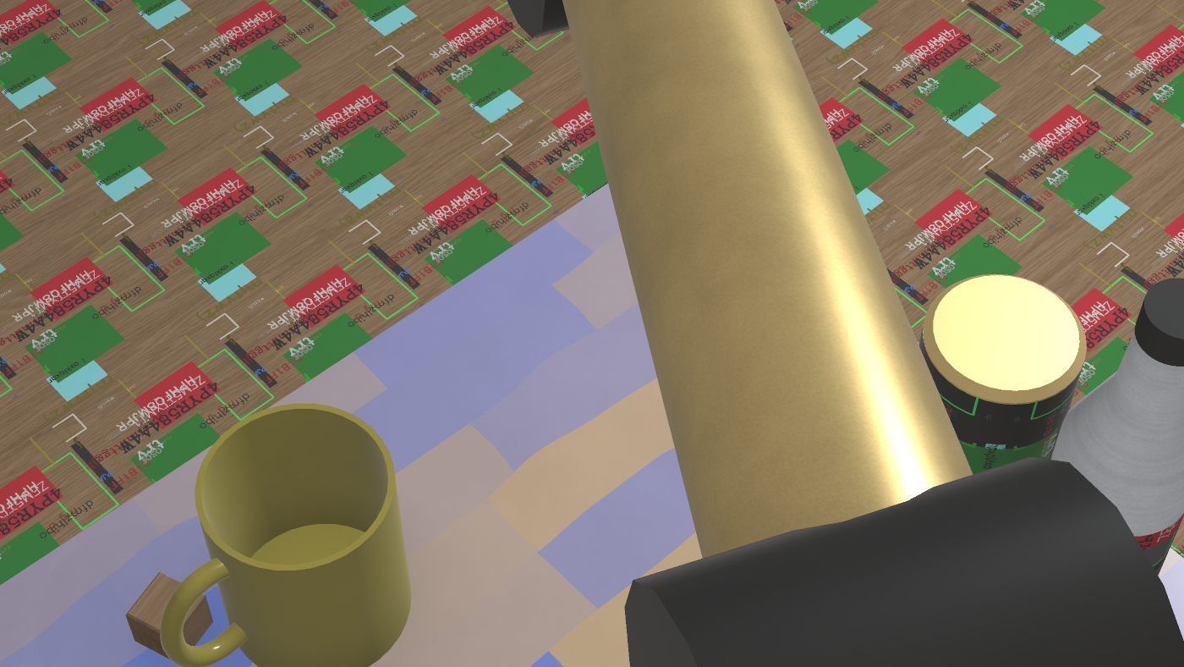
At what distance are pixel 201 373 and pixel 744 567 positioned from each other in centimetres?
166.4

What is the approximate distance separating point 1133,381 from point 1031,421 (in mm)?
120

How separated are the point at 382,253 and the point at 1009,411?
1.288m

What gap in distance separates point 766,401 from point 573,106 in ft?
5.904

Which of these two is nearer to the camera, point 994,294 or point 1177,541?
point 994,294

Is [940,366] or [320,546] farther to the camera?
[320,546]

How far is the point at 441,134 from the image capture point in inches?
87.68

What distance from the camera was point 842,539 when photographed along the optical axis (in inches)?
16.62

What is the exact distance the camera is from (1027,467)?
1.450 feet

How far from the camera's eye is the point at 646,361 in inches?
41.27

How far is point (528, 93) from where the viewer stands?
2265 millimetres

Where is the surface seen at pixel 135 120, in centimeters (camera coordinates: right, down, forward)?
(-50.4, -23.5, 224.0)

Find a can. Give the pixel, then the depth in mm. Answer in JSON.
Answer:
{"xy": [1003, 366], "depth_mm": 909}

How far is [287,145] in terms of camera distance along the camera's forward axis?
2217 millimetres

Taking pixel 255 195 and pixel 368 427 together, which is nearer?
pixel 368 427

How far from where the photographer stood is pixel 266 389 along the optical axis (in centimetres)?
201.7

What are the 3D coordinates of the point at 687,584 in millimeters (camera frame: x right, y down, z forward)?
(20, 51, 416)

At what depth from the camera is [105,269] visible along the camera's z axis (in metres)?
2.110
